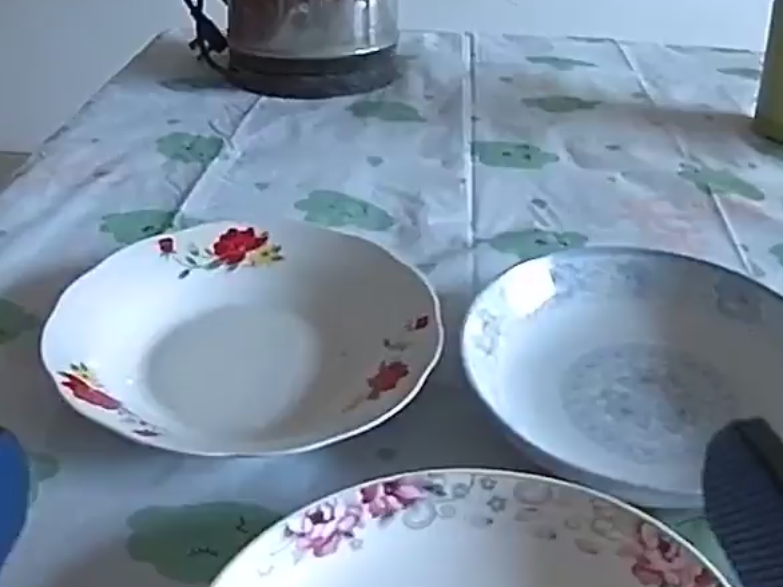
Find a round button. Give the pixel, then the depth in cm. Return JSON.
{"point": null, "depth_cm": null}
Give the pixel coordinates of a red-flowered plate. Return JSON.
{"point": [241, 334]}
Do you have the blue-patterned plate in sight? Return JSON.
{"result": true}
